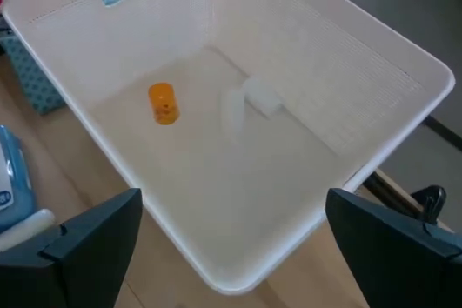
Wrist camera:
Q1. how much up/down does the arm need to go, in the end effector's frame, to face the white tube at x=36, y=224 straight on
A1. In the gripper's frame, the white tube at x=36, y=224 sits relative to its pointing line, up or down, at 0.169 m down.

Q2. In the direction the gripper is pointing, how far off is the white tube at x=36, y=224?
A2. The forward offset of the white tube at x=36, y=224 from the gripper's fingertips along the gripper's pointing direction is 0.235 m.

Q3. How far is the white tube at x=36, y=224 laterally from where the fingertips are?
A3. The sideways correction needed to align the end effector with the white tube at x=36, y=224 is 0.262 m left.

